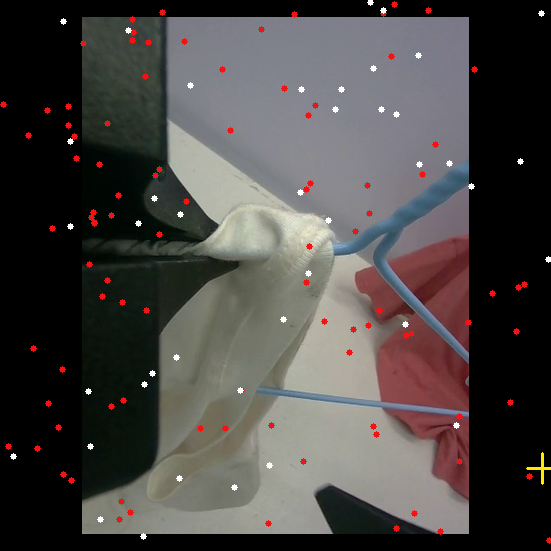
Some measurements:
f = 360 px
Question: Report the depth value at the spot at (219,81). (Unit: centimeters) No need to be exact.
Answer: 65 cm

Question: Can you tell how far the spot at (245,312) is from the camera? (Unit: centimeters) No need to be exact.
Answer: 14 cm

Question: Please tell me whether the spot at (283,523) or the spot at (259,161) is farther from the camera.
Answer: the spot at (259,161)

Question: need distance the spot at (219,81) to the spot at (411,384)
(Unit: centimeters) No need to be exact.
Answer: 65 cm

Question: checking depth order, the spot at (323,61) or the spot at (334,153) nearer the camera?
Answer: the spot at (323,61)

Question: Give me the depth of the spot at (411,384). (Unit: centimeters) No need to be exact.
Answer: 65 cm

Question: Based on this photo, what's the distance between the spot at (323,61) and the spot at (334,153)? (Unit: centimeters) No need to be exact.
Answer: 15 cm

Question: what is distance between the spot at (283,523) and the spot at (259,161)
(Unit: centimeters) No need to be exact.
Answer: 62 cm

